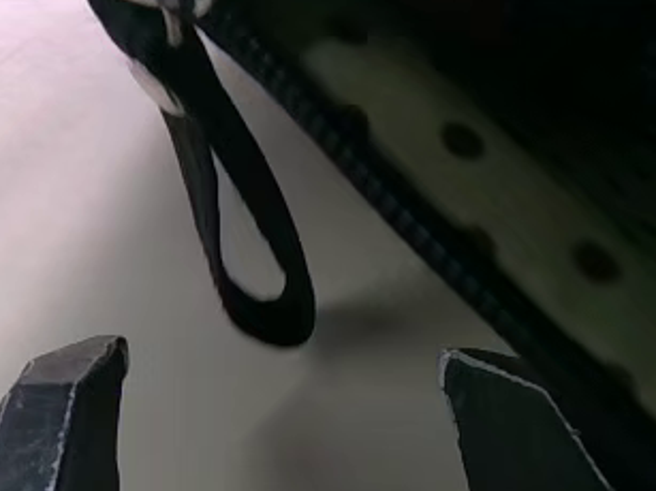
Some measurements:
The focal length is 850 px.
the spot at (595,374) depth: 2.9 inches
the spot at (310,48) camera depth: 3.0 inches
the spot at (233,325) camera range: 5.2 inches
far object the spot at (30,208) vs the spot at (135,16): The spot at (30,208)
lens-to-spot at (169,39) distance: 3.1 inches
